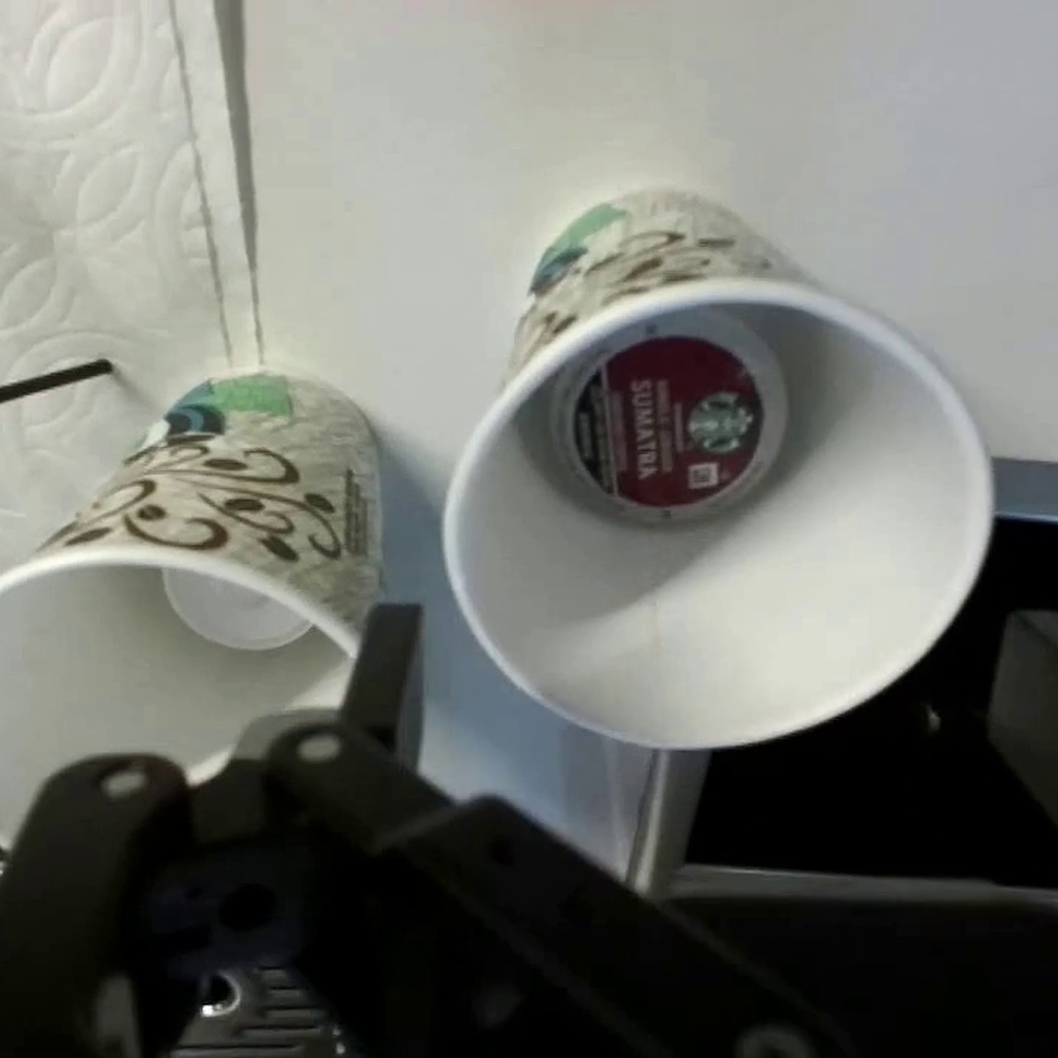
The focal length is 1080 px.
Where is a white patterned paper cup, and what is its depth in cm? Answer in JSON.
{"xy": [820, 588], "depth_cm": 21.5}
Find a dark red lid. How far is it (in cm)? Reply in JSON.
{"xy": [675, 418], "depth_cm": 23.1}
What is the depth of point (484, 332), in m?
0.278
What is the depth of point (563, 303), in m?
0.195
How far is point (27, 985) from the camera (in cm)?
8.2
